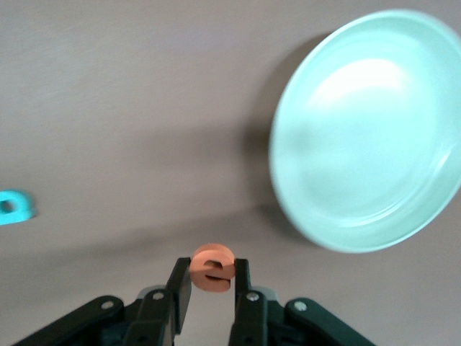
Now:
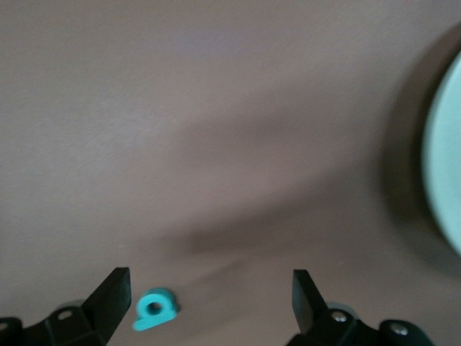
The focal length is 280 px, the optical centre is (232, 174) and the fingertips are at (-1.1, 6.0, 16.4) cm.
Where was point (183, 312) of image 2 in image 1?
[38, 218]
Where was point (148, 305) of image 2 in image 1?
[0, 204]
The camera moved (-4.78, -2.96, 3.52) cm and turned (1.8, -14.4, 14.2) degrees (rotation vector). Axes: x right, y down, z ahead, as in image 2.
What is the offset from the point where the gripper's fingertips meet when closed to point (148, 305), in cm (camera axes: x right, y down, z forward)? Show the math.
Match in image 1: (0, 204)
Lens distortion: small
Without the rotation = (0, 204) rotated by (-1.8, 14.4, -14.2) degrees = (111, 248)
Disparity in y = 248 - 305 = -57 px
Pixels from centre = 248 - 174 = 74 px
Depth = (focal length * move down - pixels from centre * move ahead) / disparity = (280 * (-2.96) - 74 * 3.52) / (-57) = (-828.8 - 260.48) / (-57) = -1089.28 / (-57) = 19.1 cm
Right of the camera ~ -5.8 cm
Down from the camera ~ 9.1 cm
Offset = (right, down, depth) - fingertips = (-5.8, 9.1, 19.1) - (-1.1, 6.0, 16.4) = (-4.7, 3.1, 2.7) cm
If I closed now, would that point be between the fingertips? no
